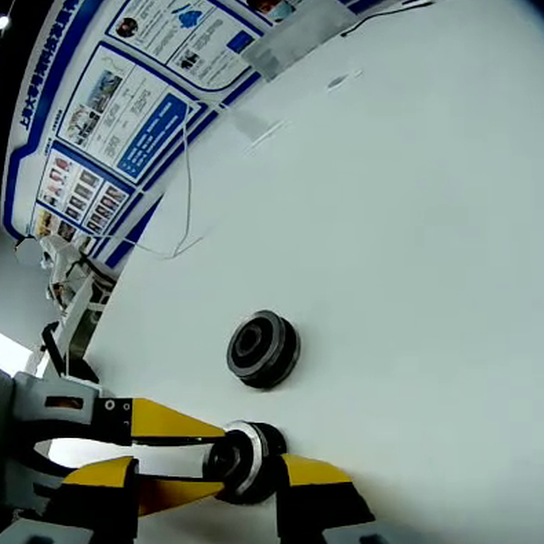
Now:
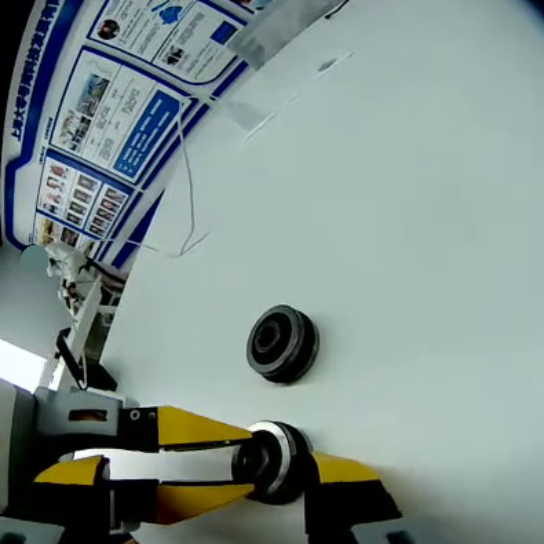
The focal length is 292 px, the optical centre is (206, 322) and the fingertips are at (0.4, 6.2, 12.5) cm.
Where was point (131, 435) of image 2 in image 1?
[104, 425]
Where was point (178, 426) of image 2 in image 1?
[152, 419]
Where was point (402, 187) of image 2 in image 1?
[397, 202]
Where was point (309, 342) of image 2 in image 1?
[289, 347]
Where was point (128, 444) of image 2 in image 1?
[101, 434]
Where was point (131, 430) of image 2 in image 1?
[105, 420]
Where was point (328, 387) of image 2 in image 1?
[306, 392]
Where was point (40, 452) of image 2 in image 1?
[16, 436]
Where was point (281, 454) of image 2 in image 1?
[253, 454]
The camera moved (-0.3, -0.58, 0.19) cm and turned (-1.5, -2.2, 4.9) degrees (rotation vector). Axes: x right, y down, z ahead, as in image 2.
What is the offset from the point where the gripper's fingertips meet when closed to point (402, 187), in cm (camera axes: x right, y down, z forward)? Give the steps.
In image 1: (397, 202)
Lens distortion: too large to triangulate
Depth by eye ≈ 13.3 cm
Right of the camera ≈ 11.8 cm
Down from the camera ≈ -8.1 cm
Offset = (right, down, depth) − fingertips = (11.8, -8.1, 13.3) − (0.4, 6.2, 12.5) = (11.4, -14.3, 0.8) cm
Between the fingers? no
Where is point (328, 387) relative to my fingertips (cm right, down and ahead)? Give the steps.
In image 1: (306, 392)
Lens distortion: too large to triangulate
Depth by eye ≈ 13.7 cm
Right of the camera ≈ 6.2 cm
Down from the camera ≈ 3.3 cm
Offset = (right, down, depth) − fingertips = (6.2, 3.3, 13.7) − (0.4, 6.2, 12.5) = (5.8, -2.9, 1.2) cm
Between the fingers? no
